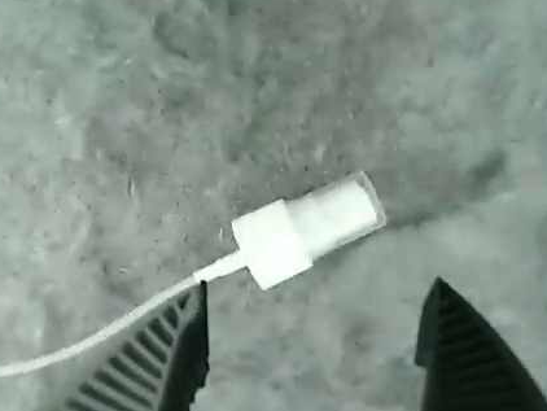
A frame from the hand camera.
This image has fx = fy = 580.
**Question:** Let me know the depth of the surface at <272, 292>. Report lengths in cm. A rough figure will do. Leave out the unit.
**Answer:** 18

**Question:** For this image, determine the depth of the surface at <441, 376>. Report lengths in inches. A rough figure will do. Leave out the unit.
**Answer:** 4

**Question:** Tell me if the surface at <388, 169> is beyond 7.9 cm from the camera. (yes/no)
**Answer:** yes

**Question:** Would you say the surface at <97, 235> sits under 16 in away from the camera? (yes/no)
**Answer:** yes

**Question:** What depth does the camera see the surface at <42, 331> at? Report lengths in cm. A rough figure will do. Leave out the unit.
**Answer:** 18

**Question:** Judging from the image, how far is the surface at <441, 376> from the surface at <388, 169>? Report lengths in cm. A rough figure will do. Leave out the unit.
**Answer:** 8

